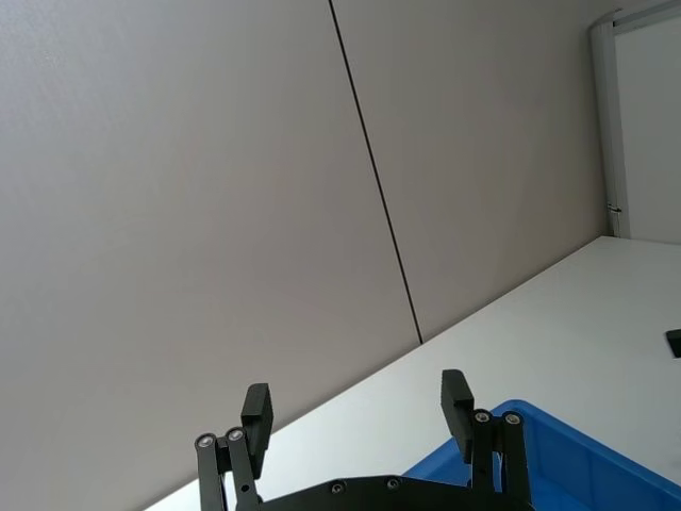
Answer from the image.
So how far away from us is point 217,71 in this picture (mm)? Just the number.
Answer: 459
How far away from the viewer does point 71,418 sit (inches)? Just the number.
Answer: 17.8
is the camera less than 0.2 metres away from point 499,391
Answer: no
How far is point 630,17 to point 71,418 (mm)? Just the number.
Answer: 935
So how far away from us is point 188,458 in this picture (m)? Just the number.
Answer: 0.517
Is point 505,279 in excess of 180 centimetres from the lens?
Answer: no
